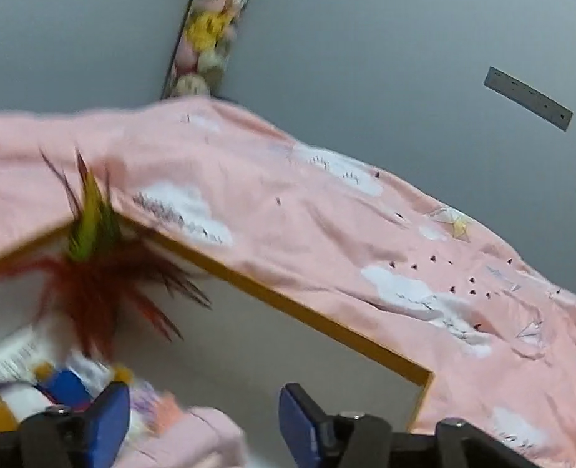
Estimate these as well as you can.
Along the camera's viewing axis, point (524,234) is 1.949 m out.
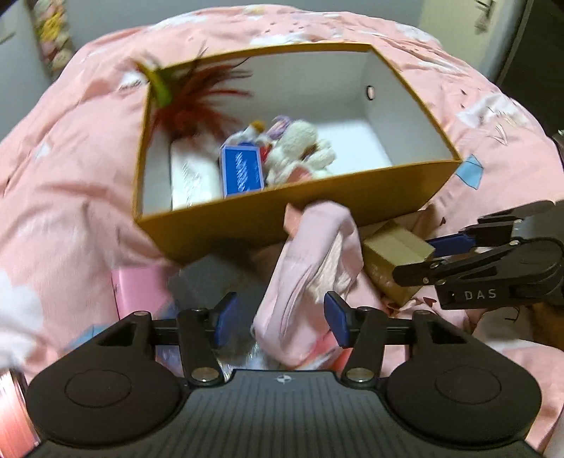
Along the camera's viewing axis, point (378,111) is 0.328 m out.
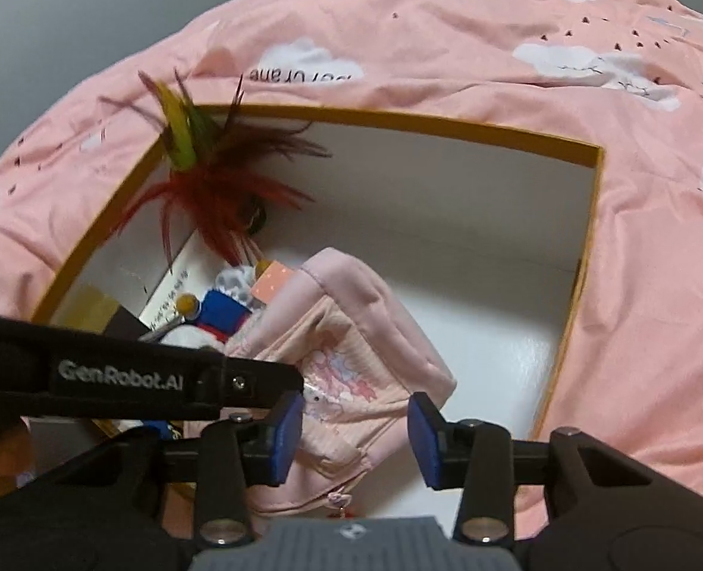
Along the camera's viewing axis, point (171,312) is 0.316 m out.
